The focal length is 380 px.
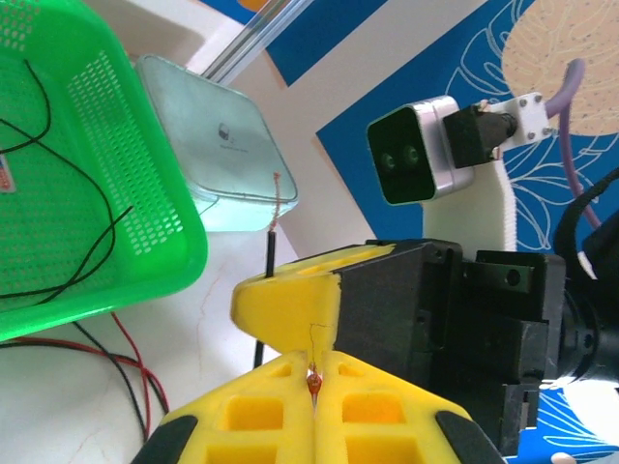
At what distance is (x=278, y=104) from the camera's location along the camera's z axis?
78.1cm

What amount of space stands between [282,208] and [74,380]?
361 mm

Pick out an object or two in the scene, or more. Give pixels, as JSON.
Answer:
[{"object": "red cable", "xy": [311, 380]}, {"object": "clear lidded box", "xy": [208, 127]}]

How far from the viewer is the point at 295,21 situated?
740 mm

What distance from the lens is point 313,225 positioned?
78.4 centimetres

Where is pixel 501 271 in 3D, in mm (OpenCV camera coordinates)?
(70, 15, 139)

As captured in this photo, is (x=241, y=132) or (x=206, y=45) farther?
(x=206, y=45)

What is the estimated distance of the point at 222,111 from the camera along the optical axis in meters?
0.592

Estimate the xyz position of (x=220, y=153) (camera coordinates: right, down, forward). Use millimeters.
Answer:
(-125, -108, 526)

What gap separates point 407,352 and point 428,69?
24.70 inches

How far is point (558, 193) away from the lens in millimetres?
593

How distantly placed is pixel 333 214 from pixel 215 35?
16.32 inches

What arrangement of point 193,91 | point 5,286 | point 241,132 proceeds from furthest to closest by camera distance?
point 241,132 > point 193,91 > point 5,286

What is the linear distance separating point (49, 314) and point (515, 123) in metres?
0.293

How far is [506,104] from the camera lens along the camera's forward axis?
0.158m

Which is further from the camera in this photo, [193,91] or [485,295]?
[193,91]

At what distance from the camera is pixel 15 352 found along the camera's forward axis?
0.308 meters

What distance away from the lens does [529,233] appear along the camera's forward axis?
2.028 ft
